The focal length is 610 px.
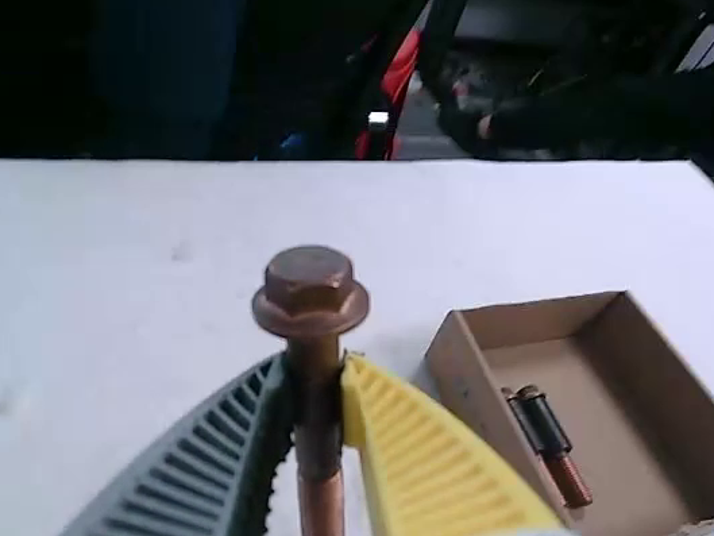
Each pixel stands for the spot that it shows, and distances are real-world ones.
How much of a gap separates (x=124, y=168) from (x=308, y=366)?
47.0 cm

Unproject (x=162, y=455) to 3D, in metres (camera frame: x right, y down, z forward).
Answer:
(-0.030, 0.029, 0.094)

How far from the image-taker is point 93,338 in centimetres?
40.2

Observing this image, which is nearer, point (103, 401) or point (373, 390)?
point (373, 390)

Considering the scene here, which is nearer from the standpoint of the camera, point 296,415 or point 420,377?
point 296,415

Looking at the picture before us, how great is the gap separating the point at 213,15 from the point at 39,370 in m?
0.384

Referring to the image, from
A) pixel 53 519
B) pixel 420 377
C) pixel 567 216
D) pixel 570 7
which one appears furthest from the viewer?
pixel 570 7

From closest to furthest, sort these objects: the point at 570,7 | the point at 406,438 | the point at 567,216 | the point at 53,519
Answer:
the point at 406,438 < the point at 53,519 < the point at 567,216 < the point at 570,7

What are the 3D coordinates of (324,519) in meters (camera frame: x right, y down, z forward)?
(-0.008, 0.059, 0.145)

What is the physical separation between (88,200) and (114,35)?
0.201m

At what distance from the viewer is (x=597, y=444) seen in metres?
0.464

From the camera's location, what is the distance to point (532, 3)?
7.207ft

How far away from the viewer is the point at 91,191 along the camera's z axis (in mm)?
498

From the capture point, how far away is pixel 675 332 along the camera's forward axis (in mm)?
575

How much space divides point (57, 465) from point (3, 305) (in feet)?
0.411

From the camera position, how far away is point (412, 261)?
1.774 ft

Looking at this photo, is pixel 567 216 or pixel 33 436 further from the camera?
pixel 567 216

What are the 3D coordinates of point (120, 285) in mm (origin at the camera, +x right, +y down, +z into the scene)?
(-169, 13, 435)

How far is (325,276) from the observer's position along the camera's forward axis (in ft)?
0.360

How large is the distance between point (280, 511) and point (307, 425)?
9.62 inches

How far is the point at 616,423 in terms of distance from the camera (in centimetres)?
48.2

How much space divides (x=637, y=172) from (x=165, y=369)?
601 millimetres

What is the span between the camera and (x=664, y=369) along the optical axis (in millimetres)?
464
